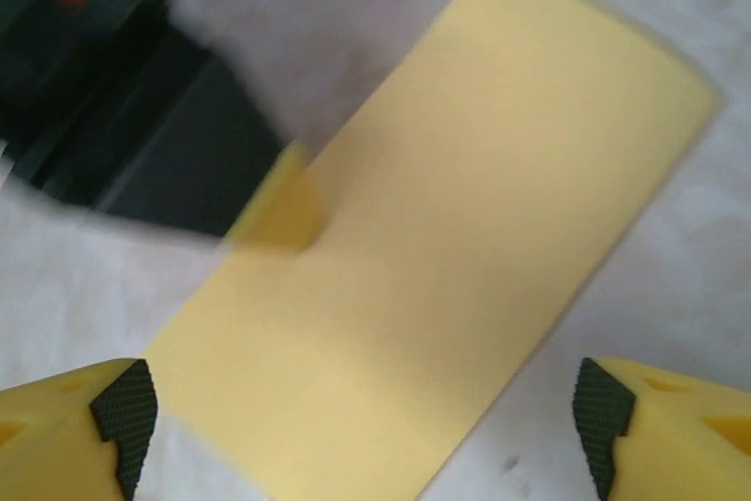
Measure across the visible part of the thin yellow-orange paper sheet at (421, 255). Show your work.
Actual size ≈ 22.3 cm
Edges: (242, 469), (619, 20)
Size in pixels = √((619 − 242)² + (469 − 20)²) = 586 px
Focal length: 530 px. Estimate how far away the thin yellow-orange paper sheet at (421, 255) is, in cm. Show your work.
Depth = focal length × actual size ÷ size in pixels = 530 × 22.3 ÷ 586 = 20.2 cm
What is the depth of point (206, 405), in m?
0.20
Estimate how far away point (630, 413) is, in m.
0.08
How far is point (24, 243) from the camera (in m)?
0.26
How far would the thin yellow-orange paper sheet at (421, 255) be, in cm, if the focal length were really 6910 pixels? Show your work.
Depth = focal length × actual size ÷ size in pixels = 6910 × 22.3 ÷ 586 = 263.0 cm
